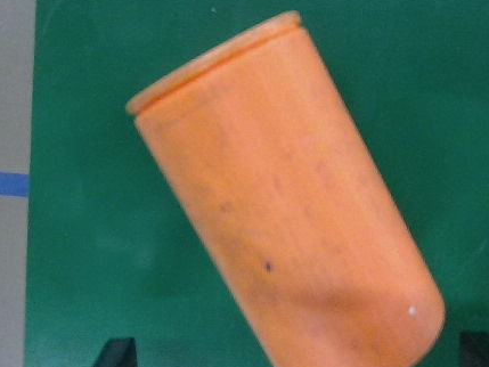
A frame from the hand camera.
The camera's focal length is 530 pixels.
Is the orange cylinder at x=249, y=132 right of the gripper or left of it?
left
